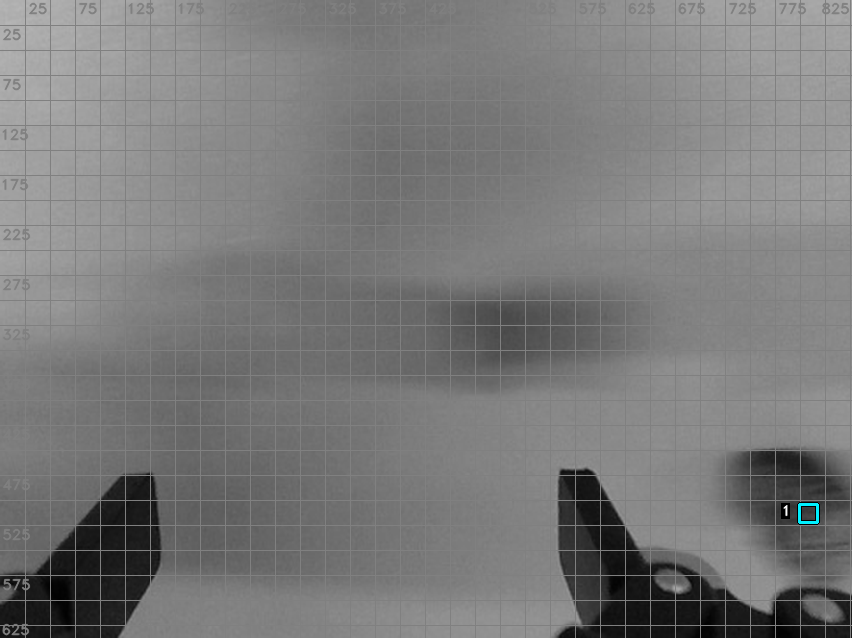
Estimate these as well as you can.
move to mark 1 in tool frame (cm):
12.7 to the right, 2.4 down and 2.6 forward
